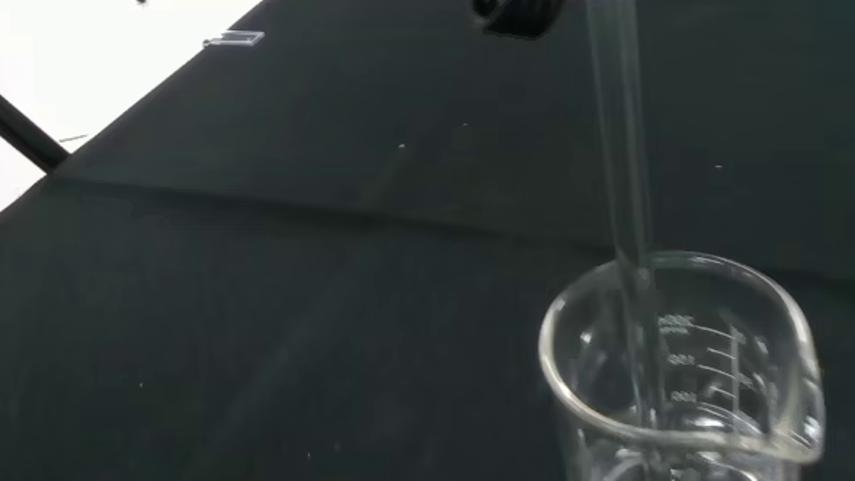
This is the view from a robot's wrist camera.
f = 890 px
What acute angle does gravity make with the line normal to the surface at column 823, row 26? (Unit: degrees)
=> Approximately 0 deg.
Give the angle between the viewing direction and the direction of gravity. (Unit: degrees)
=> Approximately 52 deg.
